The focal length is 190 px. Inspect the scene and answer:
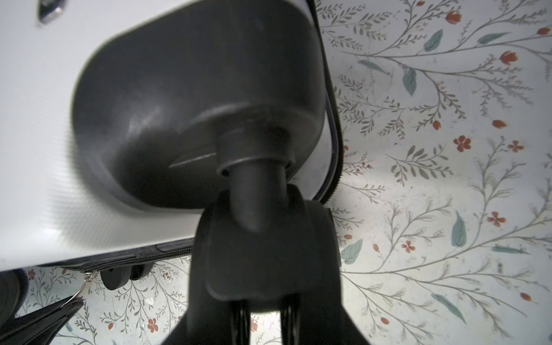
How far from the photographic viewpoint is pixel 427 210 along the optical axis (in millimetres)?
217

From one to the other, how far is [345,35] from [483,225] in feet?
0.876

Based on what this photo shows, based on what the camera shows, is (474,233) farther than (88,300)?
No

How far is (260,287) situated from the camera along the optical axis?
0.169 feet

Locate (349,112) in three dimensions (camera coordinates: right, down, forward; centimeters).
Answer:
(11.0, -6.9, 25.5)

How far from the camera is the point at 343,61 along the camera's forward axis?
0.267 m

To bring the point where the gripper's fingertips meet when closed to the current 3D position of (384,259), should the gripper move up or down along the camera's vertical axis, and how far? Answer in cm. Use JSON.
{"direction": "down", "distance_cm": 4.7}

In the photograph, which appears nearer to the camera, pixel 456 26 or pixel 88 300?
pixel 456 26

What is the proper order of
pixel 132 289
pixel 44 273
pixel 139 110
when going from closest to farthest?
pixel 139 110 → pixel 132 289 → pixel 44 273

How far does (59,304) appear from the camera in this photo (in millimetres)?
175

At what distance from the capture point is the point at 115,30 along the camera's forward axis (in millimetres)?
61

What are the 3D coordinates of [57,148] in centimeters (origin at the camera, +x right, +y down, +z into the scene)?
(-6.8, -0.6, 6.3)

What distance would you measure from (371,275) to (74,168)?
0.268 meters

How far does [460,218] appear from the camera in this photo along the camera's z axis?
20.8 centimetres

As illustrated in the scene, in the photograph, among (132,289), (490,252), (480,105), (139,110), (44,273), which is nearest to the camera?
(139,110)

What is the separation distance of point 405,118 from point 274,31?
9.88 inches

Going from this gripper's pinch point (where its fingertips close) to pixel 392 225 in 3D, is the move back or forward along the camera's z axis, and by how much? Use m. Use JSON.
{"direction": "forward", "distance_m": 0.129}

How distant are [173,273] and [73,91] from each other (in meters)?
0.288

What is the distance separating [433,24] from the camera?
0.244 m

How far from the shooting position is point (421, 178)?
0.223 metres

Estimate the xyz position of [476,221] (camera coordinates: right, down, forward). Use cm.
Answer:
(22.3, 5.3, 20.4)

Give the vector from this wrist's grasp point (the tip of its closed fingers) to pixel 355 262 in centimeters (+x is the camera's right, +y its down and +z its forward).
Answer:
(10.6, 5.3, 13.3)

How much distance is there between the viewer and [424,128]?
0.230 metres

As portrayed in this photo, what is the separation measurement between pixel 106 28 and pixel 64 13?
0.075ft

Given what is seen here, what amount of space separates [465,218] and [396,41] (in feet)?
0.705

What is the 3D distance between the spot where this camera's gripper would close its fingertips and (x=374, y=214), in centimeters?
18.8
